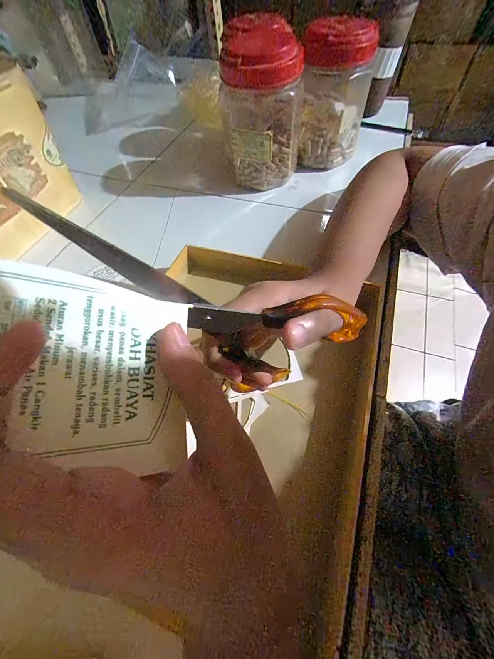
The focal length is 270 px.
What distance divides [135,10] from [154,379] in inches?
48.42

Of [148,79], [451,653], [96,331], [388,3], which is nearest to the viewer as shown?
[96,331]

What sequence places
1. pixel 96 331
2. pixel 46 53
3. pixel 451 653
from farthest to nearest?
pixel 46 53, pixel 451 653, pixel 96 331

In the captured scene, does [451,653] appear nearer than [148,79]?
Yes

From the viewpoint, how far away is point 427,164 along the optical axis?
0.274 meters

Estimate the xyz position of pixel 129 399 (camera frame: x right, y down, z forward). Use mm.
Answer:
(-43, 26, 99)

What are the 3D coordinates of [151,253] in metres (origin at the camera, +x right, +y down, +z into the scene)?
(-0.168, -0.134, 0.479)

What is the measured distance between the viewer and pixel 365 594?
0.956 feet

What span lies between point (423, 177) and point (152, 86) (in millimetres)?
603

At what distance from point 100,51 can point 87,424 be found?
97.5 cm

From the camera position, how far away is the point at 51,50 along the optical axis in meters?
0.655

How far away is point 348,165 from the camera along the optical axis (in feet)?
1.392

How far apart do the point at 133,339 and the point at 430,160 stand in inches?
13.08

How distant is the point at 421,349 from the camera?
1071 millimetres

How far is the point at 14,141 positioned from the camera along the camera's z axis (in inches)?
12.03

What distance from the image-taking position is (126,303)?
104 mm

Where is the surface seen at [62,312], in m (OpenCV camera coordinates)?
(-0.062, -0.006, 0.091)

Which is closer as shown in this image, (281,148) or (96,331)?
(96,331)

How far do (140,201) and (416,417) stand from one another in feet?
1.728

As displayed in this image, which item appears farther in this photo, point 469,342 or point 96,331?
point 469,342

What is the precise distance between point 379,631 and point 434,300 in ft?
3.710

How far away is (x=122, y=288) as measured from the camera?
0.104 metres

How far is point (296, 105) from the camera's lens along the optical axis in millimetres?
338
